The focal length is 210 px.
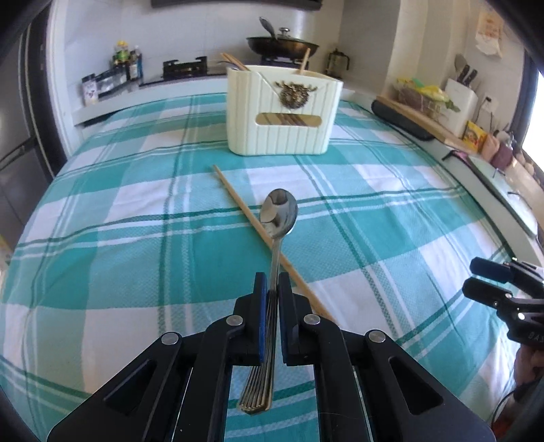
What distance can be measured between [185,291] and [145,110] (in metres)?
0.558

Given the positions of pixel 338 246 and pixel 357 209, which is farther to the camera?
pixel 357 209

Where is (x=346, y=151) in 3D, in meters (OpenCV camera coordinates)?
(0.136, -0.132, 0.344)

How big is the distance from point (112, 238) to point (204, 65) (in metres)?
0.814

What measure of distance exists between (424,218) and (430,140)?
31.0cm

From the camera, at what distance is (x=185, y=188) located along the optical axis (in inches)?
9.06

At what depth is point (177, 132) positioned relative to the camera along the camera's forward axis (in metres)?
0.343

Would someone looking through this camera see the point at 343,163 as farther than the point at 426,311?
Yes

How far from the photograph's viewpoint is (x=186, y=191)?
0.746 feet

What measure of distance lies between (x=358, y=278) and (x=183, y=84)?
65.7 centimetres

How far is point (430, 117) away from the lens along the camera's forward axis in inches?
24.32

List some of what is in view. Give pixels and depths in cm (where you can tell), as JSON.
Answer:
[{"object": "cream utensil holder", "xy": [284, 112], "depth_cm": 25.1}, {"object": "single wooden chopstick", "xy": [258, 228]}, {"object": "steel spoon", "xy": [279, 213], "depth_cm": 14.9}]

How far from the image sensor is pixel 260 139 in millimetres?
276

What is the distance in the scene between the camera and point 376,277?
17.1 centimetres

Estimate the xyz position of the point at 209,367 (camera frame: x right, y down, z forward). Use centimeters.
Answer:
(-1.8, 4.2, 5.1)

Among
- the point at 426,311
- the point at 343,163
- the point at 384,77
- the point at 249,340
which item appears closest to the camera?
the point at 249,340

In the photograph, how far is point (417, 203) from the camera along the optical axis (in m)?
0.264

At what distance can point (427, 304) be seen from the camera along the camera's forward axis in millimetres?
152
